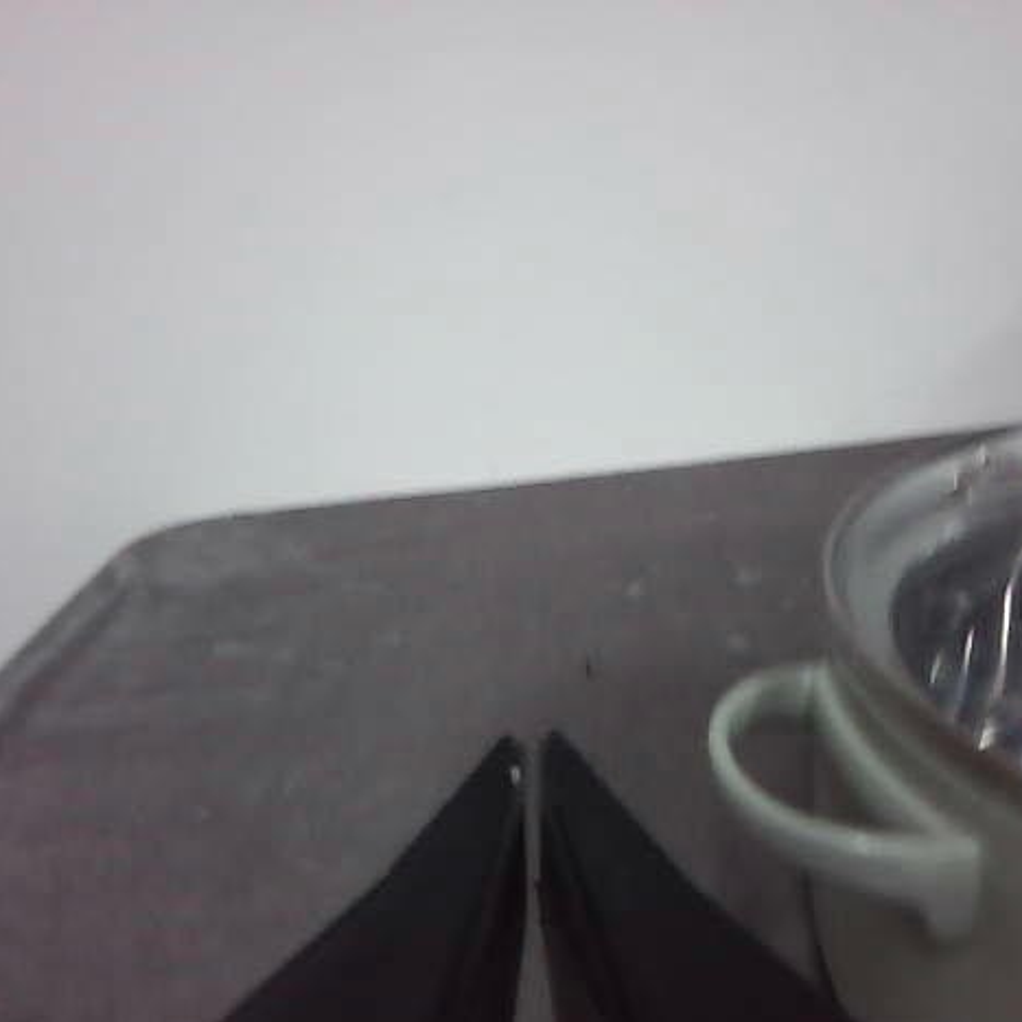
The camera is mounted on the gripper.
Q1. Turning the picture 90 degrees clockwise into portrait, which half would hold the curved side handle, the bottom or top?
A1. bottom

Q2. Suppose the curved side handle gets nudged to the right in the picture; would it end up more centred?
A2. no

